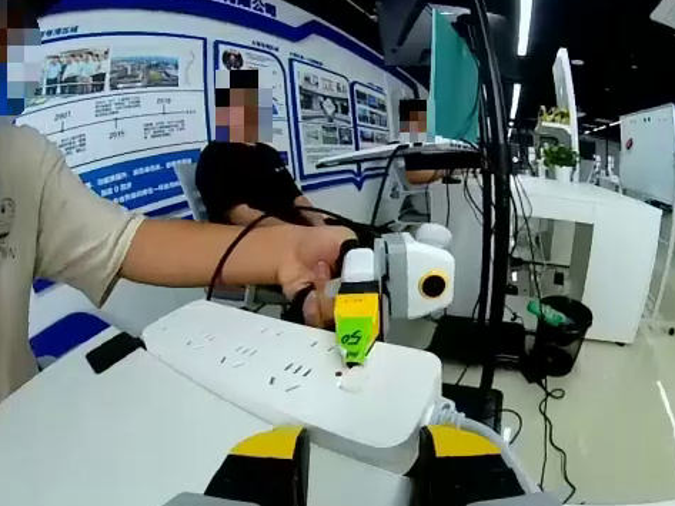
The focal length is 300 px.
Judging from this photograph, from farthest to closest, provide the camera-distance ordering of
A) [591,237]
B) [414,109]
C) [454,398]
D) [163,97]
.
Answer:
[414,109] → [163,97] → [591,237] → [454,398]

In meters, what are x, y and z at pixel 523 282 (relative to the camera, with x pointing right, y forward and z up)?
(1.116, 1.554, -0.154)

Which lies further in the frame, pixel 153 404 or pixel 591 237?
pixel 591 237

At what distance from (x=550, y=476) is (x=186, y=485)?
1015 mm

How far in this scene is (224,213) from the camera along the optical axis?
0.996m

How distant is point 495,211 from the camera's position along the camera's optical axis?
550 mm

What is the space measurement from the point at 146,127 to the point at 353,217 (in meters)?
2.293

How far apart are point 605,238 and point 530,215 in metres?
0.400

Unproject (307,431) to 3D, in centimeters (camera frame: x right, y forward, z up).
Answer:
(-1.4, 11.1, -7.5)

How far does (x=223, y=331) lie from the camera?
19.8 cm

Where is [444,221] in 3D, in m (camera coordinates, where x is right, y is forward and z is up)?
(0.501, 1.350, 0.157)

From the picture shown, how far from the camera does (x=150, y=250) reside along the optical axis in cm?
34.3

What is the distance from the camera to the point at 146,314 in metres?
1.338

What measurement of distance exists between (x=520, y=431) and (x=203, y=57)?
2462mm

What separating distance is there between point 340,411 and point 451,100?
54.0cm

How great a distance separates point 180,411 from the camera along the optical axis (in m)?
0.134

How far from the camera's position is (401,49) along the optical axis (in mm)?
932

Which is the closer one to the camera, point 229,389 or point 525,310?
point 229,389

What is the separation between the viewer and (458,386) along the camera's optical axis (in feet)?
3.141

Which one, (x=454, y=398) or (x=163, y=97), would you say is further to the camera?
(x=163, y=97)

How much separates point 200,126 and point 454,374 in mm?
1880

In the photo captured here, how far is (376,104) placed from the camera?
3551mm

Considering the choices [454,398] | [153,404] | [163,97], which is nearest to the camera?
[153,404]
